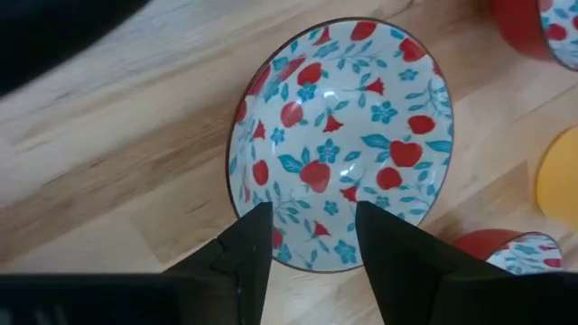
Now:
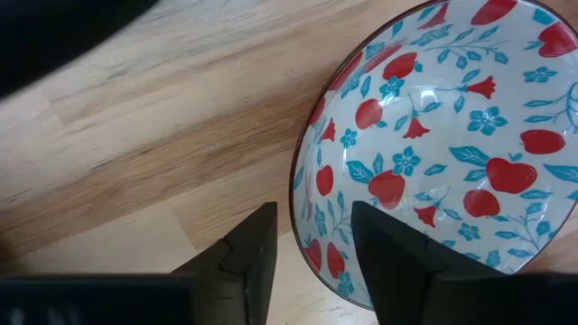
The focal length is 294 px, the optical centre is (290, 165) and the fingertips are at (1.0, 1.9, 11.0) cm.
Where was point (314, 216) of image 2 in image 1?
[252, 201]
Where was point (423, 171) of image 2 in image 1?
[343, 158]
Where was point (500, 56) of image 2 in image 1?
[380, 62]
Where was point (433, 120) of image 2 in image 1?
[344, 115]
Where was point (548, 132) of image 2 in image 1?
[424, 116]
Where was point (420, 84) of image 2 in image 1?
[329, 87]
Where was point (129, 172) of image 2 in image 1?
[81, 185]
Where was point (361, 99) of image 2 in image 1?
[283, 103]
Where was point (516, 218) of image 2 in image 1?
[412, 185]
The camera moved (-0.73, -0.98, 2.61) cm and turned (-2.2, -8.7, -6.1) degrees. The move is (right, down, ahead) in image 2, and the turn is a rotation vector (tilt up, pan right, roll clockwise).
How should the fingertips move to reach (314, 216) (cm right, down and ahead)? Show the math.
Same point in image 1: (252, 201)
Lens distortion: small
Corrected for the turn = (252, 201) rotated by (2.2, 8.7, 6.1) degrees = (294, 188)
Parallax in y = 188 - 216 = -28 px
Pixels from centre = 188 - 165 = 23 px
Depth = (focal length × move down - pixels from centre × move ahead) / parallax = (294 × (-0.98) - 23 × 2.61) / (-28) = (-288.12 - 60.03) / (-28) = -348.15 / (-28) = 12.4 cm
Right of the camera = (x - centre x) × depth / focal length = (314 - 290) × 12.4 / 294 = 1.0 cm
Down from the camera = (y - centre y) × depth / focal length = (216 - 165) × 12.4 / 294 = 2.2 cm
Offset = (right, down, depth) - fingertips = (1.0, 2.2, 12.4) - (1.0, 1.9, 11.0) = (0.0, 0.3, 1.4) cm
Between the fingers? maybe
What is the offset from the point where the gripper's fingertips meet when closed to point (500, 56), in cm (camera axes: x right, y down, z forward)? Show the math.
Same point in image 1: (380, 62)
Lens distortion: small
Corrected for the turn = (380, 62) rotated by (2.2, 8.7, 6.1) degrees = (446, 55)
Parallax in x = 446 - 500 = -54 px
Pixels from centre = 446 - 290 = 156 px
Depth = (focal length × move right - pixels from centre × move ahead) / parallax = (294 × (-0.73) - 156 × 2.61) / (-54) = (-214.62 - 407.16) / (-54) = -621.78 / (-54) = 11.5 cm
Right of the camera ≈ 8.4 cm
Down from the camera ≈ -4.3 cm
Offset = (right, down, depth) - fingertips = (8.4, -4.3, 11.5) - (1.0, 1.9, 11.0) = (7.4, -6.2, 0.5) cm
Between the fingers? no
